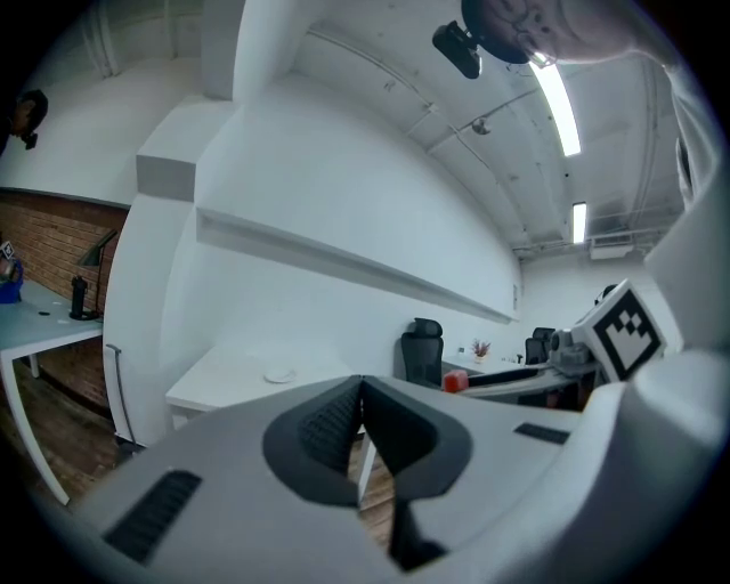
The surface at column 438, row 355: less than 2 m from camera? (yes/no)
Yes.
depth check: the surface at column 211, row 218 vs the surface at column 400, row 216, which is farther
Reply in plain English.
That's the surface at column 400, row 216.
Judging by depth only, is the surface at column 244, row 386 nearer to the viewer than the surface at column 471, row 299? (yes/no)
Yes.
Find the real distance, not the image one, between the surface at column 244, row 386 and the surface at column 211, row 218. Roughly is fine. Reply in plain English.
It's about 0.9 m.
Tell me how far it is between the surface at column 521, row 340 and the surface at column 443, row 197. Roughly is fine. Reply in plain English.
About 4.4 m.
The surface at column 471, row 299 and the surface at column 400, row 216: distance? Roughly is fine. Reply in plain English.
1.3 m
Between the surface at column 443, row 197 and the surface at column 521, row 340, what's closest to the camera? Reply in plain English.
Looks like the surface at column 443, row 197.
